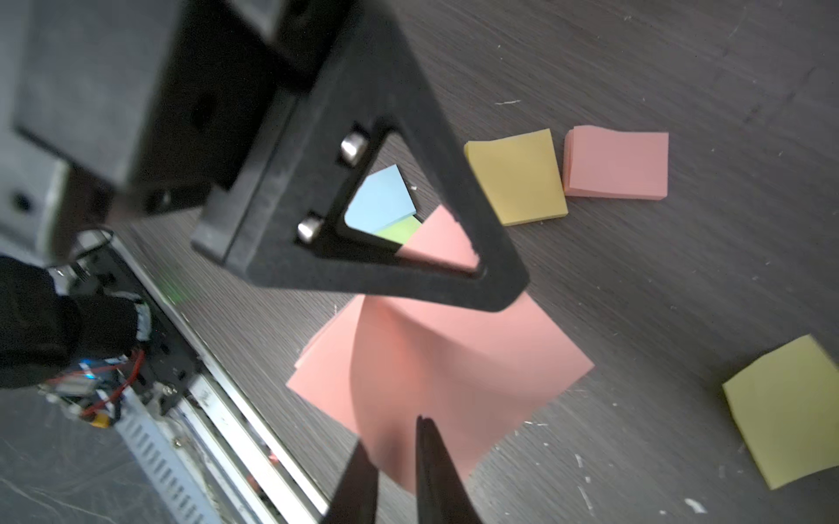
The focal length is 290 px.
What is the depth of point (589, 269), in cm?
24.7
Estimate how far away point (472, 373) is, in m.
0.104
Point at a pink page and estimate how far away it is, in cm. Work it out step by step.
Position in the image: (616, 162)
Edges: (614, 197), (617, 131)
Size in pixels = √((617 − 614)² + (197 − 131)²) = 66 px
Physical size ≈ 5.1 cm
Depth = focal length × physical size / size in pixels = 290 × 5.1 / 66 = 22.4 cm
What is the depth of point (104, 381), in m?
0.299
